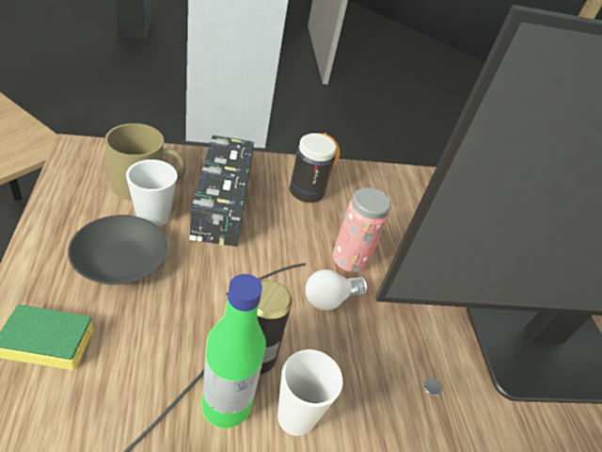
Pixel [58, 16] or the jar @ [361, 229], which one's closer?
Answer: jar @ [361, 229]
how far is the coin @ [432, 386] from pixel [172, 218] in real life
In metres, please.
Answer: 0.471
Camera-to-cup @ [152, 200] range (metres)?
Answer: 0.723
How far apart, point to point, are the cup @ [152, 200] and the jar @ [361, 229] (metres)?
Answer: 0.313
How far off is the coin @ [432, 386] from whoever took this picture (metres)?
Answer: 0.658
